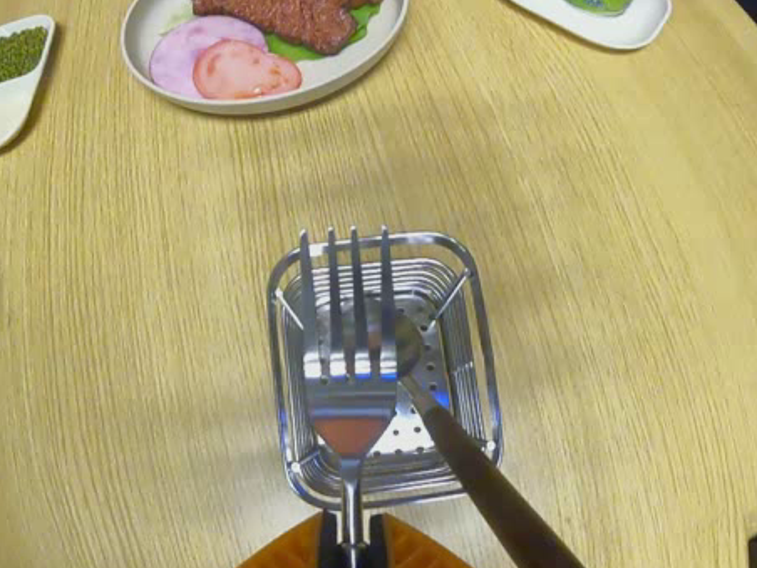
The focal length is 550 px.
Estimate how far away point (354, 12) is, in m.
0.345
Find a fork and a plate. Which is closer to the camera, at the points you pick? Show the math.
Fork: at (352, 364), depth ≈ 14.8 cm
Plate: at (159, 7), depth ≈ 35.7 cm
Depths: 14.8 < 35.7
Closer to the camera: fork
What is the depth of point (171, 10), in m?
0.360
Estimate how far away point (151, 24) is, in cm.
35.4
